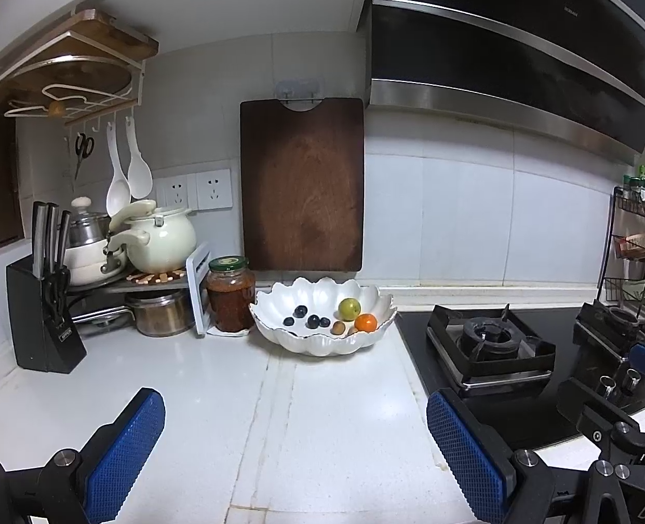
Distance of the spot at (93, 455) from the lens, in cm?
5.7 cm.

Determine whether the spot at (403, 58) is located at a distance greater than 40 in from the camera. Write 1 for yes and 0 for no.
0

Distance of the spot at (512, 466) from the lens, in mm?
61 mm.

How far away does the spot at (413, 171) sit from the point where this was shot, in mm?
699 mm.

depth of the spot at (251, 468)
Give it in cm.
30.9 cm.

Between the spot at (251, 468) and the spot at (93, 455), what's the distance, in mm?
315 mm.

